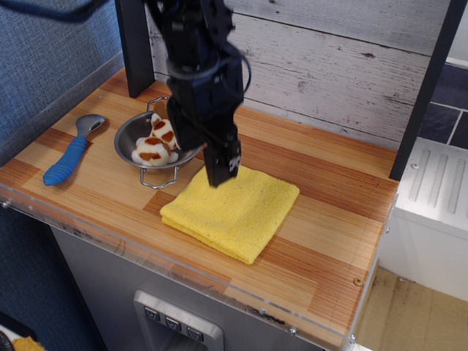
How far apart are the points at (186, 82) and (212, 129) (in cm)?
4.0
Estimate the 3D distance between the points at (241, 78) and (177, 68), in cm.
5.5
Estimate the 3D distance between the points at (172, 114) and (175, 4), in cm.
10.1
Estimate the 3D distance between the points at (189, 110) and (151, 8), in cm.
8.5
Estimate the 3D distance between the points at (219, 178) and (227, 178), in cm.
1.8
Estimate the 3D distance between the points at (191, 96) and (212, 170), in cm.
6.4
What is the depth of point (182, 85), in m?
0.34
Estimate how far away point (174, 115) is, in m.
0.39
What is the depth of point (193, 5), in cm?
31.4
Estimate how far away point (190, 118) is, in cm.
35.7
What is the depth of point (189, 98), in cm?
34.2
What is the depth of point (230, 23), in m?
0.33
